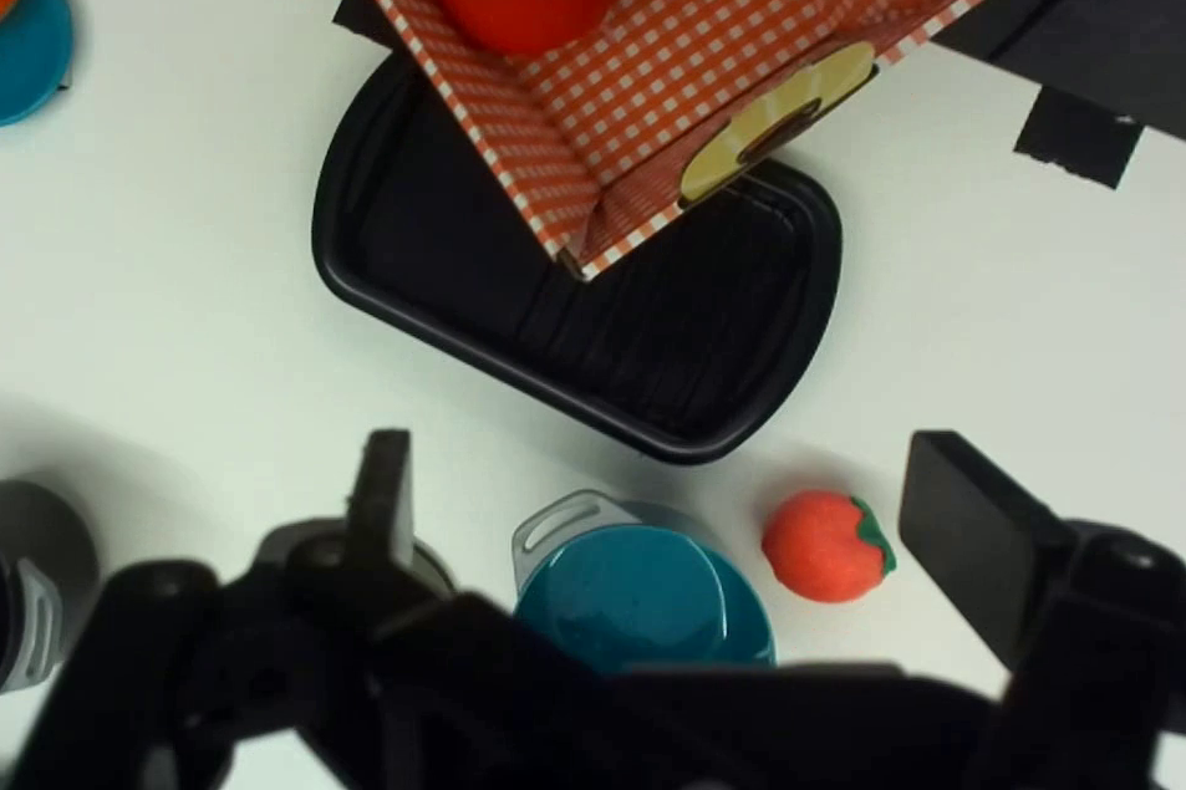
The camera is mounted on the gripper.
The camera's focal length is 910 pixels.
Taking depth into account, what's the distance between the blue pot located at (629, 592) and the tomato located at (826, 546), in millimetres? 93 mm.
Give me the width of the tomato, please. (in millimetres) 41 mm.
